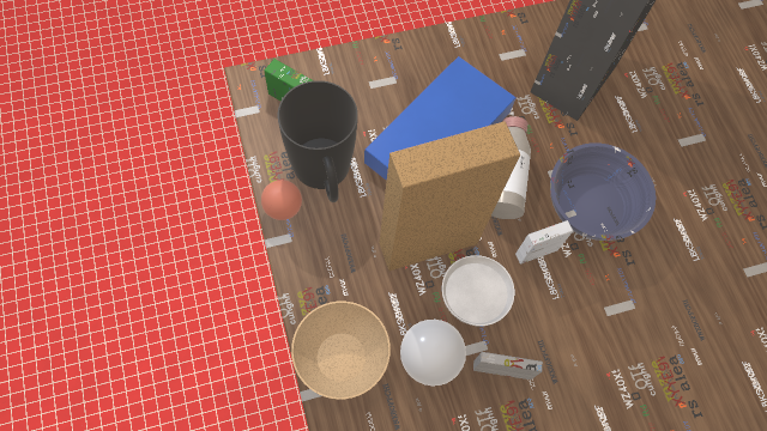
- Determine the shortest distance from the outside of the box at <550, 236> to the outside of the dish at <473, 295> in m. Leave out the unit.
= 0.023
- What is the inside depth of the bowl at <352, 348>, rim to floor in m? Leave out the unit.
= 0.041
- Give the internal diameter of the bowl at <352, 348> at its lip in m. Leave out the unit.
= 0.096
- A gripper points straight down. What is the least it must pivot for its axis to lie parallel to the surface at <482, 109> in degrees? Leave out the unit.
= 90
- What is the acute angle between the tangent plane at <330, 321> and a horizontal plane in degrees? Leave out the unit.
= 55
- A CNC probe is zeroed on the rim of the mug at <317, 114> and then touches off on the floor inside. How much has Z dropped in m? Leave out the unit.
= 0.110
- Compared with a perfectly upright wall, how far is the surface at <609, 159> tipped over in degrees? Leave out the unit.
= 22
